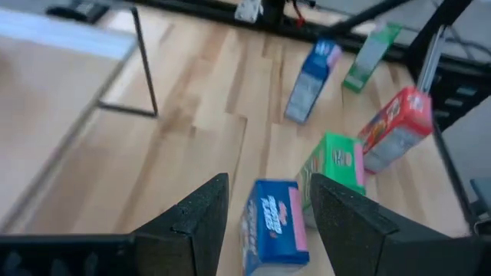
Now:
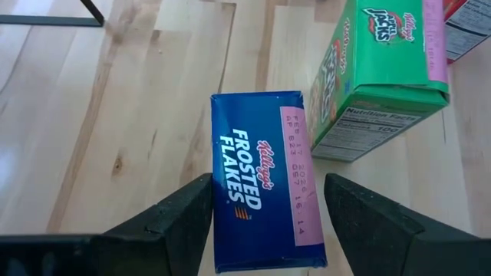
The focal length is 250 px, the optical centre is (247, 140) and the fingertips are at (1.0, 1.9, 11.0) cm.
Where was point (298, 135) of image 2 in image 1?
[297, 202]
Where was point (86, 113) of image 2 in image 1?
[139, 174]
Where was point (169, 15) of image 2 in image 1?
[203, 118]
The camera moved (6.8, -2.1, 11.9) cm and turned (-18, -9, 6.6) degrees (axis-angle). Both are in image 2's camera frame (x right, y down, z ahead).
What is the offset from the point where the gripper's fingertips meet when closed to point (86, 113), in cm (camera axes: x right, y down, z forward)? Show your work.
In image 1: (139, 174)
Lens distortion: small
Corrected for the turn = (139, 174) rotated by (18, 9, -6.6) degrees = (183, 105)
Disparity in x = 183 - 86 = 97 px
Pixels from centre = 183 - 247 = -64 px
Depth = (focal length · move right - pixels from centre · move ahead) / disparity = (250 · 6.8 - (-64) · 11.9) / 97 = (1700 - (-761.6)) / 97 = 2461.6 / 97 = 25.4 cm
Right of the camera ≈ -16.6 cm
Down from the camera ≈ -2.7 cm
From the fingertips = (right, down, depth) - fingertips = (-16.6, -2.7, 25.4) - (1.0, 1.9, 11.0) = (-17.6, -4.6, 14.4) cm
Would the fingertips close on that exact spot? no
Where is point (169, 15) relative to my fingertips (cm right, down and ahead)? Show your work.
In image 1: (203, 118)
Lens distortion: small
Corrected for the turn = (203, 118) rotated by (18, 9, -6.6) degrees = (234, 38)
Disparity in x = 234 - 169 = 65 px
Pixels from centre = 234 - 247 = -13 px
Depth = (focal length · move right - pixels from centre · move ahead) / disparity = (250 · 6.8 - (-13) · 11.9) / 65 = (1700 - (-154.7)) / 65 = 1854.7 / 65 = 28.5 cm
Right of the camera ≈ -9.1 cm
Down from the camera ≈ -14.4 cm
From the fingertips = (right, down, depth) - fingertips = (-9.1, -14.4, 28.5) - (1.0, 1.9, 11.0) = (-10.1, -16.3, 17.5) cm
Would the fingertips close on that exact spot? no
